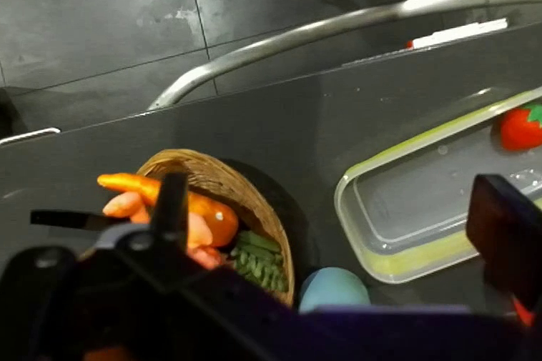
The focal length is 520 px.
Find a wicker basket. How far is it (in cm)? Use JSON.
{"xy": [242, 196], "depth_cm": 49.6}
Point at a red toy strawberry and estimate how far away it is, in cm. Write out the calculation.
Pixel: (523, 129)
Endpoints: (522, 106), (531, 149)
Span in the image = √((531 − 522)² + (149 − 106)²) = 44 px
Real span ≈ 4.2 cm
Distance = focal length × real span / span in the image = 520 × 4.2 / 44 = 49.6 cm
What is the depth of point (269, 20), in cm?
128.0
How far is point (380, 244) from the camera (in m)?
0.552
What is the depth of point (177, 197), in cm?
13.8
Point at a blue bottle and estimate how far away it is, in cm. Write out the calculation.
Pixel: (334, 289)
Endpoints: (300, 291), (365, 285)
Span in the image = √((365 − 300)² + (291 − 285)²) = 65 px
Real span ≈ 6.7 cm
Distance = focal length × real span / span in the image = 520 × 6.7 / 65 = 53.6 cm
